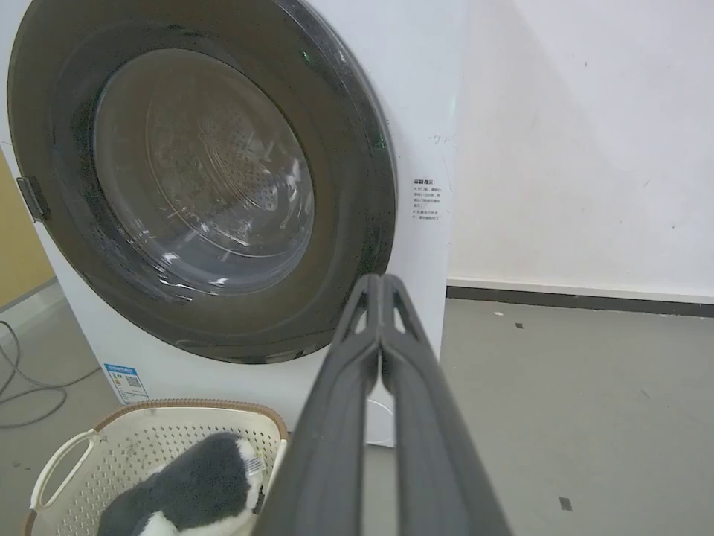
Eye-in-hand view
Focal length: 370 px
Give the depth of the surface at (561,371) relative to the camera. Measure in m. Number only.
0.79
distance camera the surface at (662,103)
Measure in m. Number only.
0.72
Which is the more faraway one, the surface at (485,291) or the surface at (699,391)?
surface at (485,291)
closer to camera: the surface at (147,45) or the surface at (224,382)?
surface at (147,45)
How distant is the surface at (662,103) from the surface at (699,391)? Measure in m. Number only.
0.62
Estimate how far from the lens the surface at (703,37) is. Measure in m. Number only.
0.64
